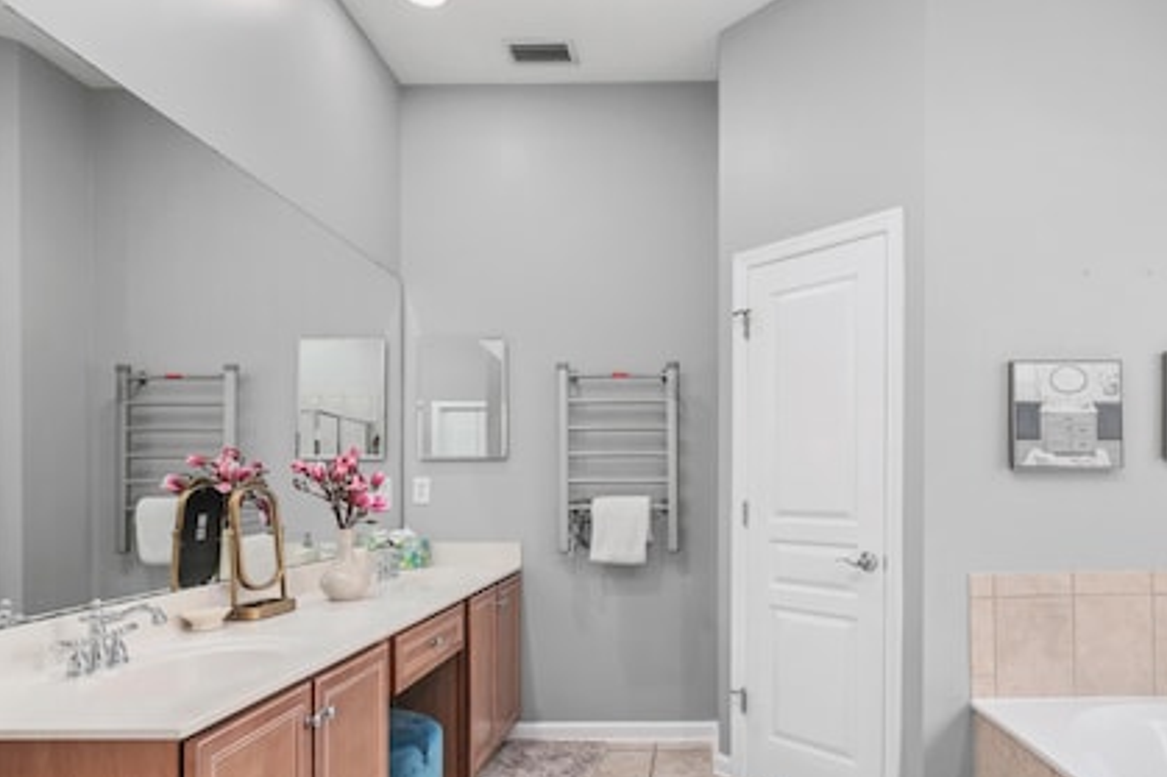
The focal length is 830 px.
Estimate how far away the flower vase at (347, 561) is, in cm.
264.3
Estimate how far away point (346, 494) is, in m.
2.744
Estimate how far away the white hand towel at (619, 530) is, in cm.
352.5
